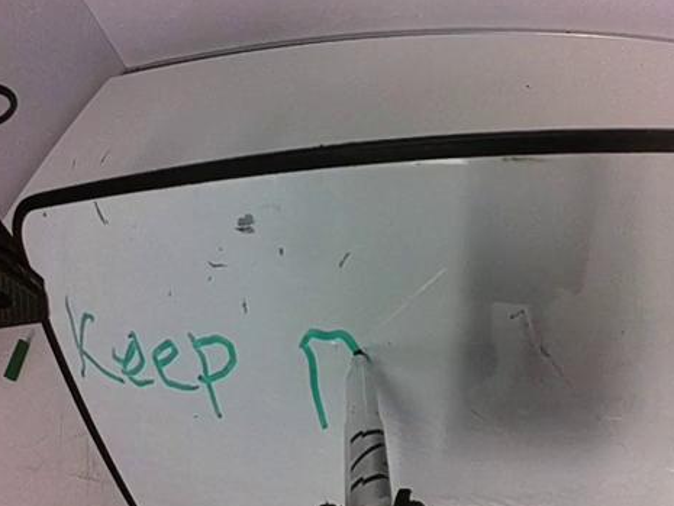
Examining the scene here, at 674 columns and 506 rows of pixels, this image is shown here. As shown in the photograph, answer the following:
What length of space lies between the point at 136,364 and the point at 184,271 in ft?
0.176

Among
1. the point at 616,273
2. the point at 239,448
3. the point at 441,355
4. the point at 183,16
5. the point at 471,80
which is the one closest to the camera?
the point at 616,273

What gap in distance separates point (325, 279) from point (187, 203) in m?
0.047

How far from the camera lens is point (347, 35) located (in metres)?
0.599

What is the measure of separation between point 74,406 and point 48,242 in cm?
24.8

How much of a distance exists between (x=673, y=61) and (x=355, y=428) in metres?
0.483

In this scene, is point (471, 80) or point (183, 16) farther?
point (183, 16)

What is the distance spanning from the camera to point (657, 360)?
4.61 inches

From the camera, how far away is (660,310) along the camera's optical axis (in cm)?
11.2

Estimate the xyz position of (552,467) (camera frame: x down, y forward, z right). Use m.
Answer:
(0.069, 0.141, 0.069)

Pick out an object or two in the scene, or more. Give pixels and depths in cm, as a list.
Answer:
- white marker (367, 432): 11.5 cm

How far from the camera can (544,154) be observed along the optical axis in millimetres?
108

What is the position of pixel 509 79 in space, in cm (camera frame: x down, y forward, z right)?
(-16.7, 43.5, 16.1)

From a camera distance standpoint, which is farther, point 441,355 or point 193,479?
point 193,479

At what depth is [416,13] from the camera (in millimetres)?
541

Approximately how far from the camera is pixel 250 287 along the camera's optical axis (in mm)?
149

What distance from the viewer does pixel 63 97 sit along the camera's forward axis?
67.8 cm

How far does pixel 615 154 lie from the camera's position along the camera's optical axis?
102mm
